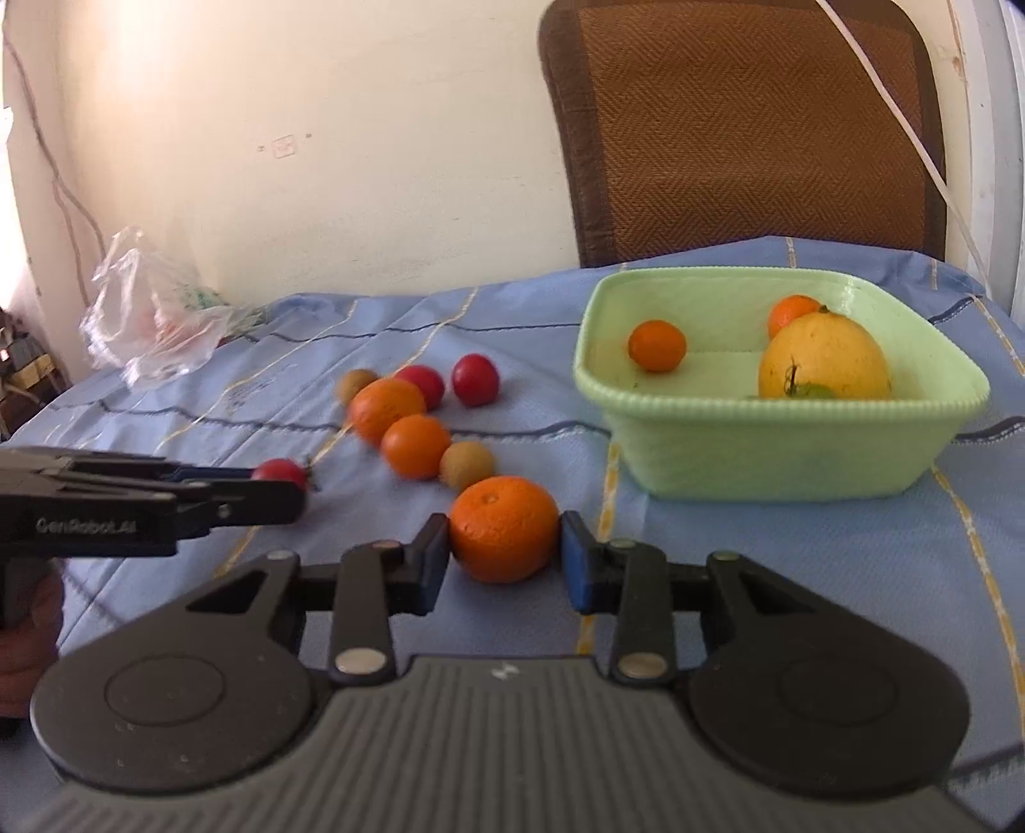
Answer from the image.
Looking at the tomato located at (475, 377), how wide is it? Tell me briefly.
Around 26 mm, I'd say.

how far apart the tomato located at (475, 377) and the basket located at (696, 432)
Answer in a sentence.
My estimate is 144 mm.

Now find how far the yellow fruit located at (827, 351) is from the orange located at (503, 525). Tell me briefly.
Best guess: 136 mm.

Do you think the basket located at (696, 432) or the plastic bag located at (154, 325) is closer to the camera? Tell me briefly.
The basket, it seems.

Say the depth of the yellow fruit located at (827, 351). Tell me briefly.
Estimated at 150 mm.

